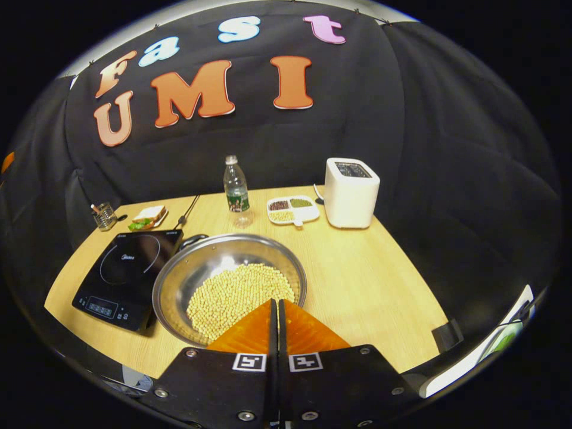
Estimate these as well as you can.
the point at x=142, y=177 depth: 28.0 inches.
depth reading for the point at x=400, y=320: 9.8 inches.
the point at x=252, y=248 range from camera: 14.6 inches.
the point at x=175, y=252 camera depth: 15.1 inches.
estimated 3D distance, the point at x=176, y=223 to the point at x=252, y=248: 14.3 inches.
